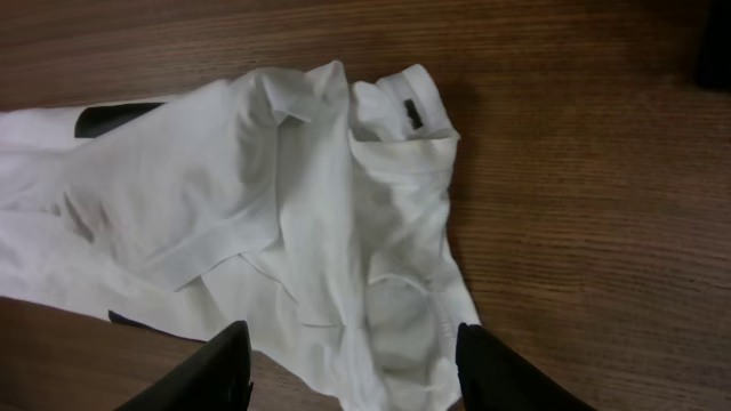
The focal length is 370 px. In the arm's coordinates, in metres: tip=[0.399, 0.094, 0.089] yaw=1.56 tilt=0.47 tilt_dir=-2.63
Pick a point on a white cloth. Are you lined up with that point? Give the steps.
White cloth: pixel (249, 209)
Where the gripper would land: (406, 274)
Error right in the image ~ -0.072 m
Error up in the image ~ 0.030 m
Image right, in the arm's axes = (cos(yaw), sin(yaw)) = (cos(1.56), sin(1.56)) = (0.011, 1.000)
Image up, in the arm's axes = (-sin(yaw), cos(yaw)) = (-1.000, 0.011)
Move = error right * image right + error up * image up = -0.072 * (0.011, 1.000) + 0.030 * (-1.000, 0.011) = (-0.031, -0.072) m
New position = tip + move = (0.399, 0.094) + (-0.031, -0.072) = (0.368, 0.022) m
Distance to move = sqrt((-0.031)**2 + (-0.072)**2) = 0.078 m
Lined up (within 0.02 m)? 0.078 >= 0.02, so no
